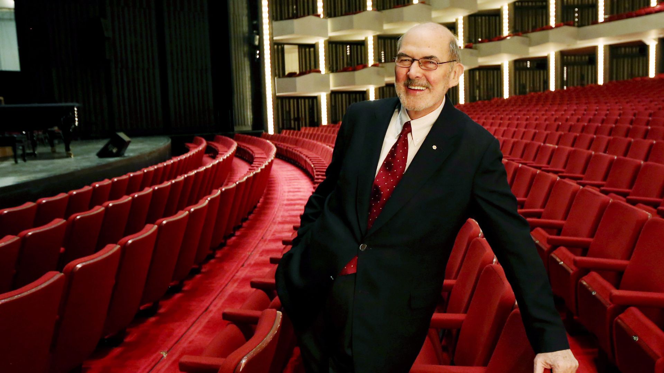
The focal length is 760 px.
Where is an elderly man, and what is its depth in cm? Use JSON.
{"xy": [406, 225], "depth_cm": 174.2}
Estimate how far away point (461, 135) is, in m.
1.781
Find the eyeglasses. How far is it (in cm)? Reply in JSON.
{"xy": [422, 61], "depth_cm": 179.6}
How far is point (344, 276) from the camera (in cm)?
175.7
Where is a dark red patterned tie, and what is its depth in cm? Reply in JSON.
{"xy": [385, 184], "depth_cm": 180.2}
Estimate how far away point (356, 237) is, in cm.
177.3
